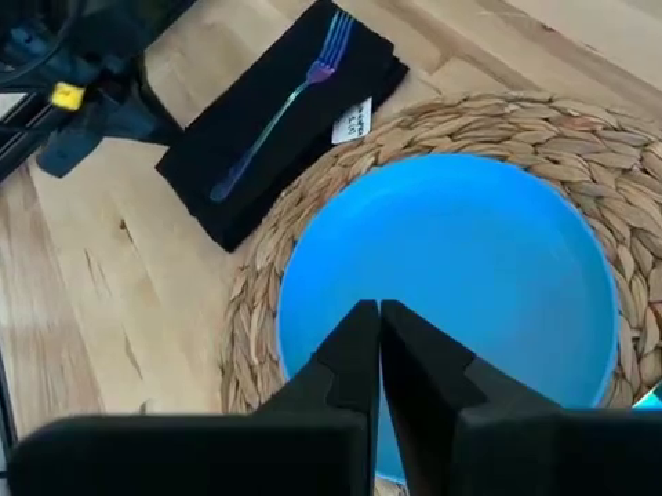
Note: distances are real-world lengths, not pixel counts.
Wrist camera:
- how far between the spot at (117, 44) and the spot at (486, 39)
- approximately 0.284m
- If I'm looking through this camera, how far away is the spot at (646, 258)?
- approximately 0.255m
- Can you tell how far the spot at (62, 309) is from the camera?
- approximately 0.446m
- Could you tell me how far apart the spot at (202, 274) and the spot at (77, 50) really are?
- approximately 0.191m
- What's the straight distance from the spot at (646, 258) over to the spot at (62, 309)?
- approximately 0.493m
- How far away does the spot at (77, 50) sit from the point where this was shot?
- approximately 0.303m
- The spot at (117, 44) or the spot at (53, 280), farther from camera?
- the spot at (53, 280)
